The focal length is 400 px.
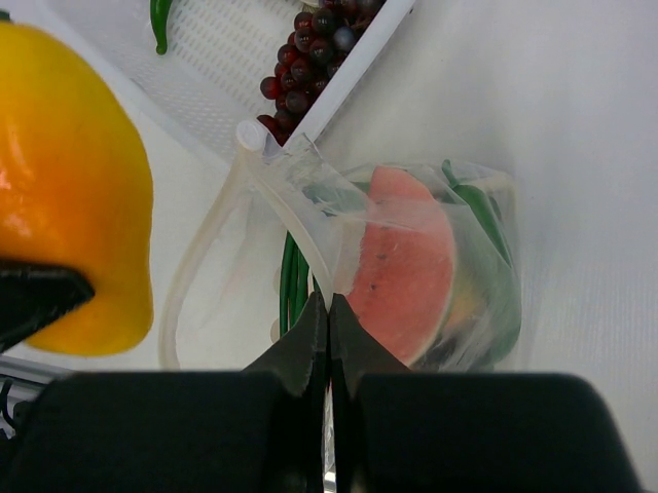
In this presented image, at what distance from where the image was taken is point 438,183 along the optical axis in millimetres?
337

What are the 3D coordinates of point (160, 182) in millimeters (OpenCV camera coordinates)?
(-199, -79, 464)

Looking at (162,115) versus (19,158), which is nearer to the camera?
(19,158)

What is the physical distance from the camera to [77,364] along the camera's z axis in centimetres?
50.1

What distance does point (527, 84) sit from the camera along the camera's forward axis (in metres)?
0.34

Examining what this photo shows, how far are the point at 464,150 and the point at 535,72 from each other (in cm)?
8.5

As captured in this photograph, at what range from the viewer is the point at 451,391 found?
3.3cm

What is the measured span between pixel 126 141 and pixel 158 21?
1.354 ft

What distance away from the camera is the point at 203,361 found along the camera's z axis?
0.44m

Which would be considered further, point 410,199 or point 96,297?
point 410,199

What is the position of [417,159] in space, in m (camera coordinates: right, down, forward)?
(0.077, -0.083, 0.366)

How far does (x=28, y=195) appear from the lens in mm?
108

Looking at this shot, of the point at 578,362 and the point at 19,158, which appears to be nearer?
the point at 19,158

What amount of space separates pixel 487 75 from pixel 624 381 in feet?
0.90

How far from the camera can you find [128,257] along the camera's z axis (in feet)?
0.44

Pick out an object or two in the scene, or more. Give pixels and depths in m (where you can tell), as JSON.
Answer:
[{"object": "red watermelon slice", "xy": [407, 265], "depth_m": 0.231}, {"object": "zipper strip", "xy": [292, 218]}]

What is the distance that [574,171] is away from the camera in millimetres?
324

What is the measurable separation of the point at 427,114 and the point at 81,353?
326 mm
